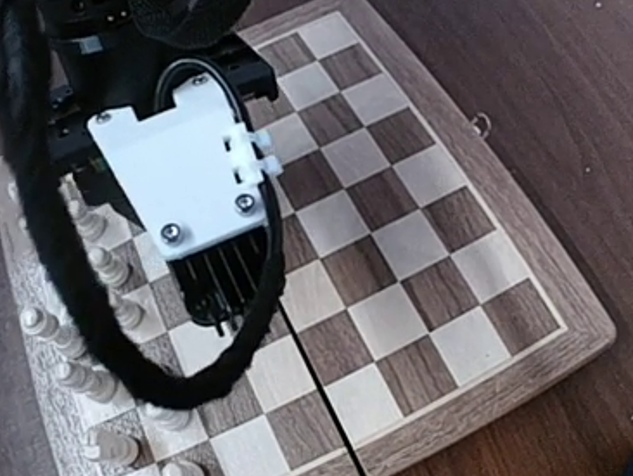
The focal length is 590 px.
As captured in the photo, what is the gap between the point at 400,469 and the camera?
254mm

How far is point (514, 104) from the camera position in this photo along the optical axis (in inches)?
14.14

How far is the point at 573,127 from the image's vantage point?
0.347 metres

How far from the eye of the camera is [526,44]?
1.244 feet

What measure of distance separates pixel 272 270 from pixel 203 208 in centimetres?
3.0

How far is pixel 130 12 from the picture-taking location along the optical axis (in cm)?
18.7

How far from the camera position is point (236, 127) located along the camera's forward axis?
7.72 inches

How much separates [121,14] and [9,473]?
265mm

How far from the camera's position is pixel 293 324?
288 mm

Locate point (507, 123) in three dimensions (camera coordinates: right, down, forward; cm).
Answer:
(12.1, -7.1, 35.3)

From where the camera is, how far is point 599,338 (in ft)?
0.873

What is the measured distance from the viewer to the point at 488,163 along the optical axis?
31.6 cm

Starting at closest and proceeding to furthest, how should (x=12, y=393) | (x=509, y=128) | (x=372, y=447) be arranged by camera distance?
(x=372, y=447) < (x=12, y=393) < (x=509, y=128)

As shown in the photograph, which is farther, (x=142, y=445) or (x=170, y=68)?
(x=142, y=445)

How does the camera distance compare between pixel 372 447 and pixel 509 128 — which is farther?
pixel 509 128

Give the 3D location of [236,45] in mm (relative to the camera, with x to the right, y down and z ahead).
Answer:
(-34, -84, 246)

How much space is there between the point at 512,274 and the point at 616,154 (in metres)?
0.124

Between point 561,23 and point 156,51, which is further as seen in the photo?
point 561,23

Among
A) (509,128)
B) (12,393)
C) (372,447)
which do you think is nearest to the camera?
(372,447)

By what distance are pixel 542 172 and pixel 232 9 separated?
24.9 cm

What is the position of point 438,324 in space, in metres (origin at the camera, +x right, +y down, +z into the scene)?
(0.059, 0.042, 0.280)

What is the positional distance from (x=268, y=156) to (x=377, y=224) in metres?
0.124

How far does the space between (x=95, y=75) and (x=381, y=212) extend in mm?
165
